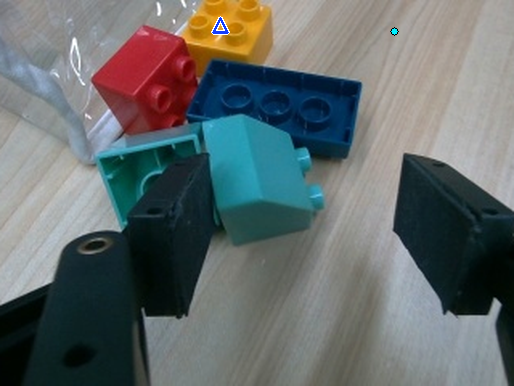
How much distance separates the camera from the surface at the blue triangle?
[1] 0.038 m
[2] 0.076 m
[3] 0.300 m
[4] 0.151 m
4
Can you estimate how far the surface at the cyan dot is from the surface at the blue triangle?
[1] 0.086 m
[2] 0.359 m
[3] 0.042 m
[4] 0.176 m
1
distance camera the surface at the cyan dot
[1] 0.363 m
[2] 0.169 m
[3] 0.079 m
2
